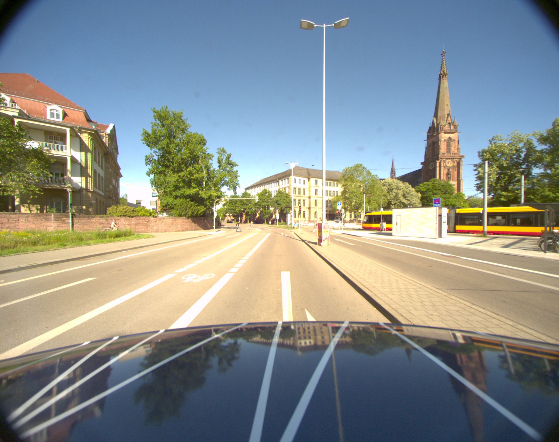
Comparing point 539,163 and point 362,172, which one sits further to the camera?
point 362,172

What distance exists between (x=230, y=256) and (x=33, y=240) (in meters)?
11.8

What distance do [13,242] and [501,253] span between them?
84.1ft

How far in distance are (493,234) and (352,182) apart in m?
43.4

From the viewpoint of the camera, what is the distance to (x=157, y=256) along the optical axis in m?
10.1

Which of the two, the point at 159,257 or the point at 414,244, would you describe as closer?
the point at 159,257

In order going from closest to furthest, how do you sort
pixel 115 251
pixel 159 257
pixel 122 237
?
1. pixel 159 257
2. pixel 115 251
3. pixel 122 237

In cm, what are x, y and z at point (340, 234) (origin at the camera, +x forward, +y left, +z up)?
(2517, -763, -140)

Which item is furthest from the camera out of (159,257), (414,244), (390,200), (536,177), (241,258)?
(390,200)

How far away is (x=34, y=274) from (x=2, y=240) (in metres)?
6.71

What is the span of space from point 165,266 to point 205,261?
1.58 m

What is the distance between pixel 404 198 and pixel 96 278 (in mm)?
74373

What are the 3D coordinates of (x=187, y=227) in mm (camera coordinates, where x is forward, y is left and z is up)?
(31285, 14830, -697)

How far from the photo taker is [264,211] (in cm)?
7947

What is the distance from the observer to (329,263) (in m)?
7.06

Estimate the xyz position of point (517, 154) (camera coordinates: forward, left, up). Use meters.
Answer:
(43.38, -52.34, 15.07)

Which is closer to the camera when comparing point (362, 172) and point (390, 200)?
point (362, 172)

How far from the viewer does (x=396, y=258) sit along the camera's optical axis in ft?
29.0

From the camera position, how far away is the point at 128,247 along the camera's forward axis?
42.6 ft

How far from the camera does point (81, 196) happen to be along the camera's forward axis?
29344 millimetres

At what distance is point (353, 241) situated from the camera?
1629 centimetres

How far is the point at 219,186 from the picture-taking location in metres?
35.7

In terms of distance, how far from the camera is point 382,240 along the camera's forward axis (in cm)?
1673
